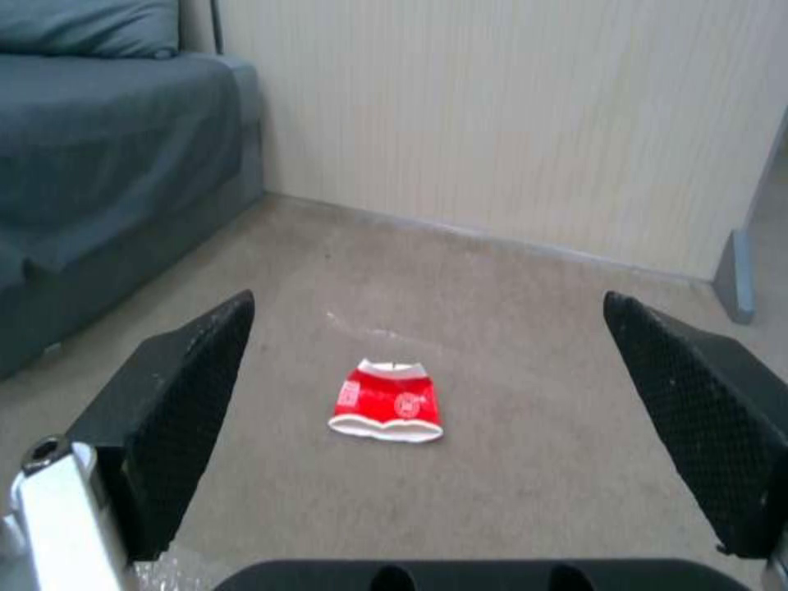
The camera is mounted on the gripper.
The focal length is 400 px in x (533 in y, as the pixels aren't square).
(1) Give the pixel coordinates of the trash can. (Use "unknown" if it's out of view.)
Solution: unknown
(2) wondering how long the flattened red-and-white paper cup is
In cm, please. A rough figure will do. (Use "unknown" if it's out of view.)
Solution: 16 cm
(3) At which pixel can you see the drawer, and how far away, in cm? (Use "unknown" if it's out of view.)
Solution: unknown
